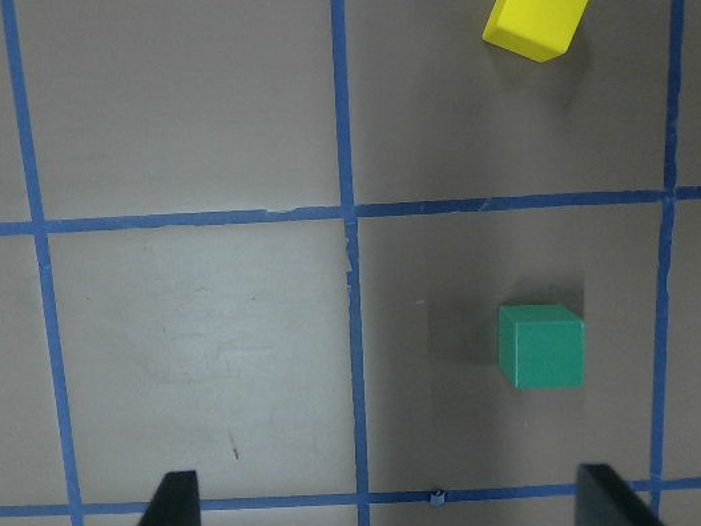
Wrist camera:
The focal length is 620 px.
1. Can you tell me which is farther away, the surface at (503, 12) or the surface at (200, 128)?
surface at (200, 128)
2. In this picture, how far from the camera is the surface at (135, 123)? In centimeters, please. Number only.
47
3. need distance the surface at (697, 345) to the surface at (593, 393)
In centimeters, please. Number only.
9
4. What depth would a depth sensor at the camera report for the surface at (158, 296)? In centimeters, please. Number only.
50
5. Say the depth of the surface at (297, 418). In centimeters, please. Number only.
52
6. Please verify whether the lens is less than 100 cm from the surface at (697, 345).
yes
7. In three-dimensional space, how far apart are the surface at (158, 296) and the surface at (503, 12)? In centimeters, please. Number only.
33
